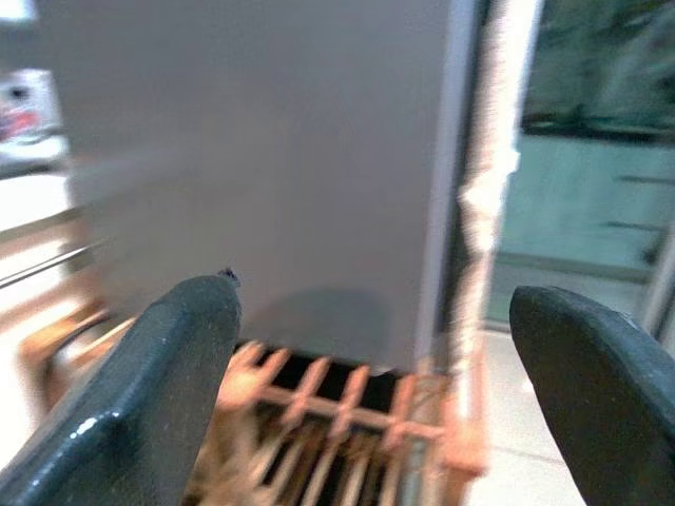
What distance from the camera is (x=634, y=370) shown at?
0.064 m

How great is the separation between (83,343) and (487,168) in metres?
0.438

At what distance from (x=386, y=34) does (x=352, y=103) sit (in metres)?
0.054

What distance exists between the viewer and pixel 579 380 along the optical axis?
0.246 feet

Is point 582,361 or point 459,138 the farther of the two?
point 459,138

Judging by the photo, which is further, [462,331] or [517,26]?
[462,331]

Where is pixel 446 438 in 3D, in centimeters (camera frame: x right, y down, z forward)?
(8.4, 15.1, 35.3)

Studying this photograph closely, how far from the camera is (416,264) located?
37.2cm

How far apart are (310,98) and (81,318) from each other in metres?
0.342

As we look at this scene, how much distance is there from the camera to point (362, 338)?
0.420m

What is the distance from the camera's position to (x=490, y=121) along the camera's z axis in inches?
12.78

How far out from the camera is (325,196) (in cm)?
36.9

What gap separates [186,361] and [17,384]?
51.5cm

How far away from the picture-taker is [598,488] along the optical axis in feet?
0.236

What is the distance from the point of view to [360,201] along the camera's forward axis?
36.3 cm

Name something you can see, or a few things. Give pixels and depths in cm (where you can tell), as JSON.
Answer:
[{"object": "rack", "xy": [348, 412], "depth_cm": 36.5}, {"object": "fridge wall", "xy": [264, 158]}]

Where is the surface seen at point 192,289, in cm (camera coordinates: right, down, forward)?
(-3.0, 0.7, 8.4)

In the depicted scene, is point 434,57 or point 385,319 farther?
point 385,319
